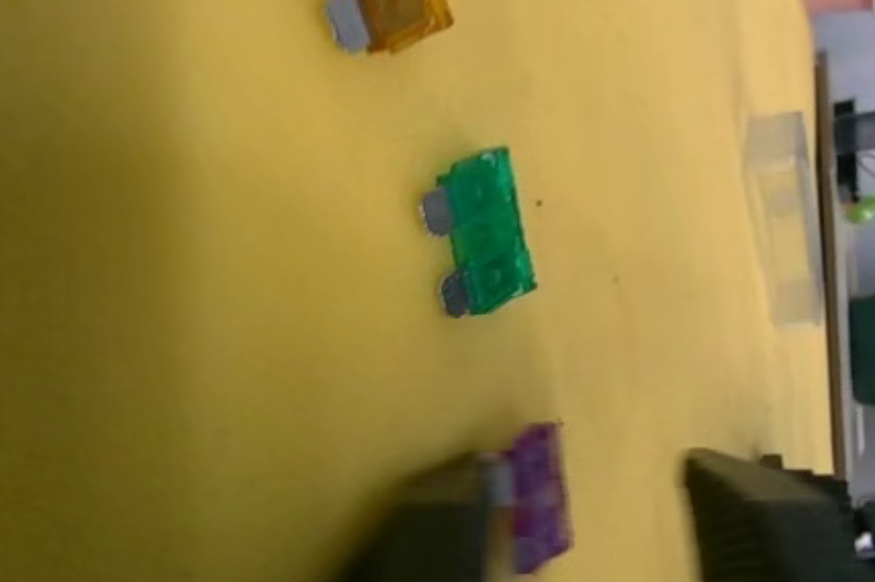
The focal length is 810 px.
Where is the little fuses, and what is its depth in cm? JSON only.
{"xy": [485, 231], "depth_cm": 10.1}
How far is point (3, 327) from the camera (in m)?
0.048
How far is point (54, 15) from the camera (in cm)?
5.1
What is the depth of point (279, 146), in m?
0.071
